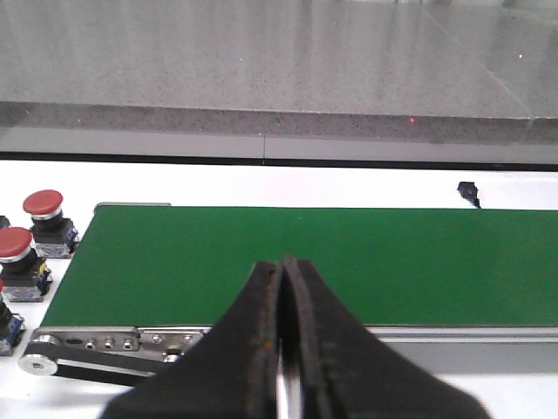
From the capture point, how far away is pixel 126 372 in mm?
344

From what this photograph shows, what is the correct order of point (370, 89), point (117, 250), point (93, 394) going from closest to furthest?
point (93, 394) → point (117, 250) → point (370, 89)

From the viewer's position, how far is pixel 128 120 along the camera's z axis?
59.4cm

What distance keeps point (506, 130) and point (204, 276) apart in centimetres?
47.5

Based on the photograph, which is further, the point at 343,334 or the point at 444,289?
the point at 444,289

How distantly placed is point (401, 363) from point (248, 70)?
26.11 inches

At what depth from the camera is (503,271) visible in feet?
1.314

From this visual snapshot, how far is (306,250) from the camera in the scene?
41.2cm

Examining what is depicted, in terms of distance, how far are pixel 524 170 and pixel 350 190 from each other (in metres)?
0.282

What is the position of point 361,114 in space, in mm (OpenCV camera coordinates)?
(112, -103, 588)

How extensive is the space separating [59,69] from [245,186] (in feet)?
1.117

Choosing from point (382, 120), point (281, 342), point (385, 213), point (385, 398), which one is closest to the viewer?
point (385, 398)

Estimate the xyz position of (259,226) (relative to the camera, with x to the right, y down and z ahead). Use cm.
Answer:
(-2.1, 3.7, 43.6)

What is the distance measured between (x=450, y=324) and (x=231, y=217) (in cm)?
22.6

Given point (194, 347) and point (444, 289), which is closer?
point (194, 347)

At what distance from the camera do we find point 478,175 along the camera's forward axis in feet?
2.111

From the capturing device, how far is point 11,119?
590 millimetres

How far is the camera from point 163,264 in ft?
1.284

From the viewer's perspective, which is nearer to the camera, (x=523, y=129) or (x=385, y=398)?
(x=385, y=398)

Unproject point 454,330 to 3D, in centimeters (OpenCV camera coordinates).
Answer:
(14.3, 11.5, 35.3)

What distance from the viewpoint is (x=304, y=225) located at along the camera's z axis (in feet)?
1.442

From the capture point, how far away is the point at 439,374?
39.2 cm

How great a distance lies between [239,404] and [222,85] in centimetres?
61.7
